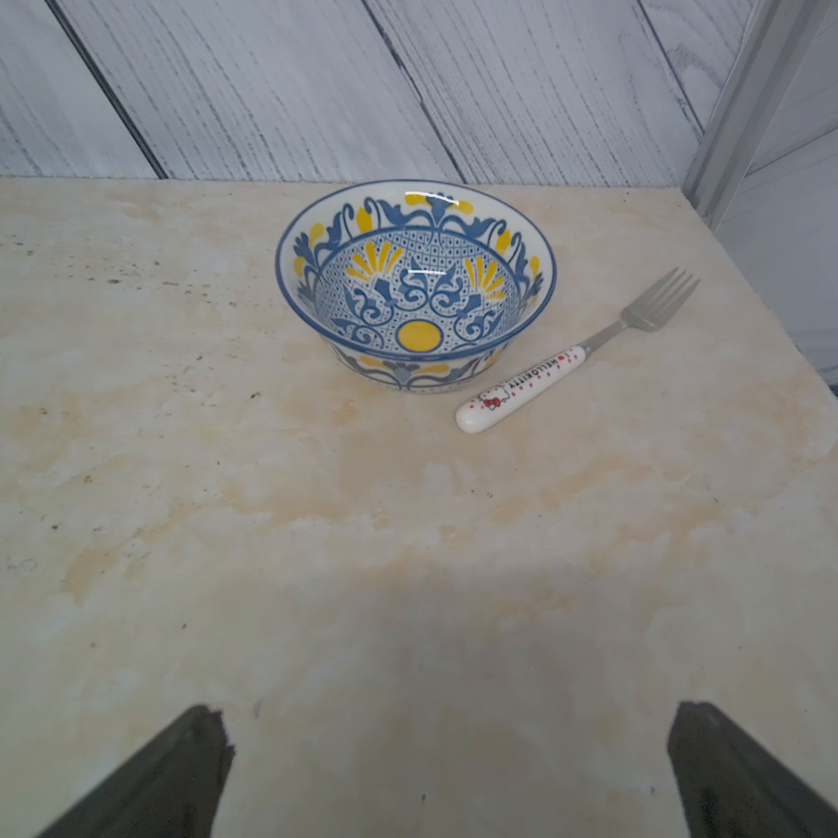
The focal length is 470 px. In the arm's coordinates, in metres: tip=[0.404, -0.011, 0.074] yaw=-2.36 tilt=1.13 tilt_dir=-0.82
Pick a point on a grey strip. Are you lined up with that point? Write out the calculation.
Grey strip: pixel (73, 30)
Spot straight below the gripper: (441, 751)
Gap right in the image ≈ -0.240 m
Gap up in the image ≈ 0.342 m
Image right, in the arm's axes = (cos(yaw), sin(yaw)) = (cos(-2.36), sin(-2.36)) = (-0.710, -0.704)
Image up, in the arm's axes = (-sin(yaw), cos(yaw)) = (0.704, -0.710)
Move = gap right × image right + gap up × image up = -0.240 × (-0.710, -0.704) + 0.342 × (0.704, -0.710) = (0.411, -0.074) m
Goal = tip + move = (0.404, -0.011) + (0.411, -0.074) = (0.815, -0.085) m
Distance to move = √(0.411² + (-0.074)²) = 0.418 m
Lined up (within 0.02 m)? 0.418 ≥ 0.02, so no
